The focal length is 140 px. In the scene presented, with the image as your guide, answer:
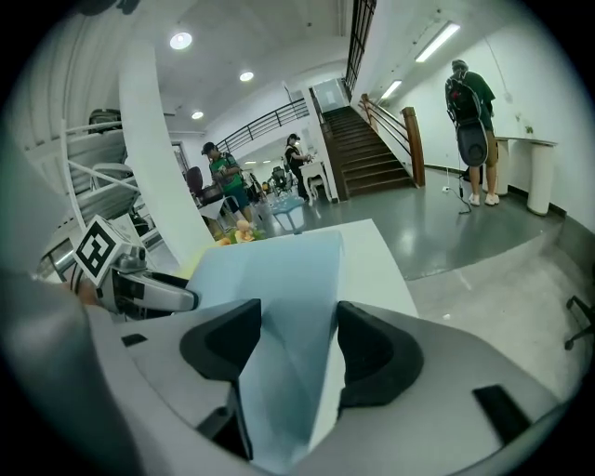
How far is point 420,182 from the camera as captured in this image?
1.812 m

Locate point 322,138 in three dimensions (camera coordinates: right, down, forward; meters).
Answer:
(0.346, -1.464, 1.932)

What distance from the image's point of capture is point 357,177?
2.435 meters

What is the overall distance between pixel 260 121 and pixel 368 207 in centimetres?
627.8

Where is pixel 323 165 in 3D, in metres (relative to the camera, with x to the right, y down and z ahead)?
(0.425, -1.165, 2.316)

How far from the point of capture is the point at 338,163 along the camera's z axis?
2.035m

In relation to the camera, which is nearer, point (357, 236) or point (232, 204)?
point (357, 236)

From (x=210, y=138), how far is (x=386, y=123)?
25.604 feet

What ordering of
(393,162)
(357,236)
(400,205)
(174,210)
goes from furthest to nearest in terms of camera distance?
(393,162) → (400,205) → (174,210) → (357,236)

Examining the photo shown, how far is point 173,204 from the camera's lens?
2.329 feet

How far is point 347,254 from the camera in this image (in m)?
0.343

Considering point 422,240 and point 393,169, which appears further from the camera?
point 393,169

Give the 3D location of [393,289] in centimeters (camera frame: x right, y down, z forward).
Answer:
(16.5, 10.2, 21.0)

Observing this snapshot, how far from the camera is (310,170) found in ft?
7.871

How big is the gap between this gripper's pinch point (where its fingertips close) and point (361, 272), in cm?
21.7

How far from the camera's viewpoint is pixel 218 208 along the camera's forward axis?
4.930ft

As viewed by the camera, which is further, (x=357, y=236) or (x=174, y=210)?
(x=174, y=210)

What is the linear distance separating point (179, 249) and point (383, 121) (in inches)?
168.11

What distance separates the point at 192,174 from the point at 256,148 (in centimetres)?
561.4

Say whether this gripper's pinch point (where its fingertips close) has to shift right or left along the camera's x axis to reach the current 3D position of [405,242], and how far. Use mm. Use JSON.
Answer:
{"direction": "right", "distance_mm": 930}

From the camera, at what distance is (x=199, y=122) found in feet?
16.184

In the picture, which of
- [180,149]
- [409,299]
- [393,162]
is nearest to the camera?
[409,299]

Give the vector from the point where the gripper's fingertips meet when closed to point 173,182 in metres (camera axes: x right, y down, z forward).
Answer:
(-0.822, -0.377, 0.599)

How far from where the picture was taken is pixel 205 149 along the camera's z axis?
156.5cm

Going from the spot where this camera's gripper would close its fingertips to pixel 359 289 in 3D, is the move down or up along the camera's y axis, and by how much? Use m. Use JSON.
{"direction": "down", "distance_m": 0.055}

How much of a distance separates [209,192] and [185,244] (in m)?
0.927

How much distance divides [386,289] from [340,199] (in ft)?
7.386
